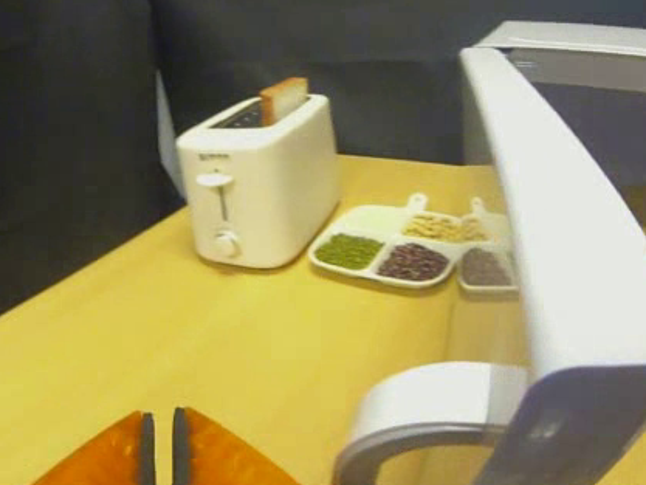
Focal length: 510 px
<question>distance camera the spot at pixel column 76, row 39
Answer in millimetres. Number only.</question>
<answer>721</answer>
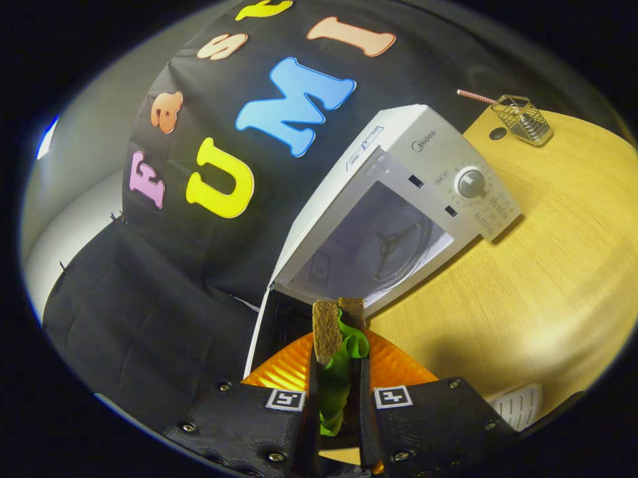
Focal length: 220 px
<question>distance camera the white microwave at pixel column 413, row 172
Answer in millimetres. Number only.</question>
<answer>207</answer>
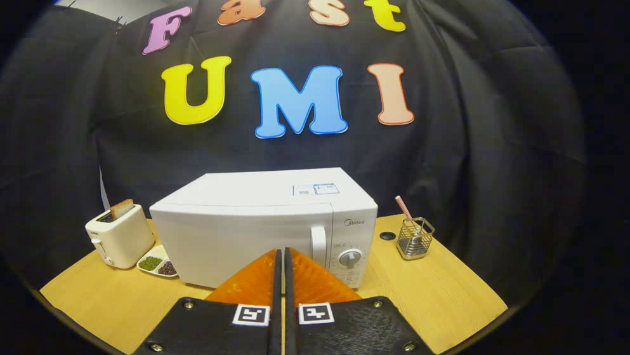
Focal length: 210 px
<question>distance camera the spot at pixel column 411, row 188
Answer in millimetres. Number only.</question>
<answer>789</answer>
